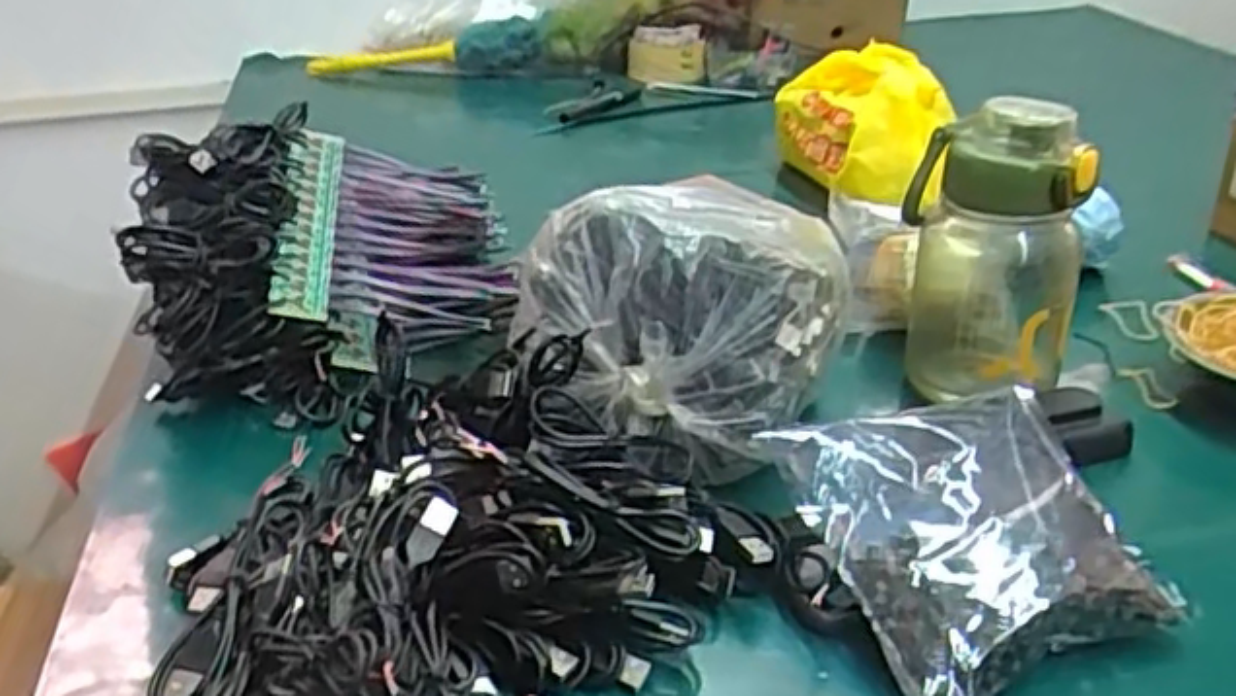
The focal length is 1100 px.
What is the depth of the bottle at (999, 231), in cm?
62.9
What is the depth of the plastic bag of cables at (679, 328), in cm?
58.2
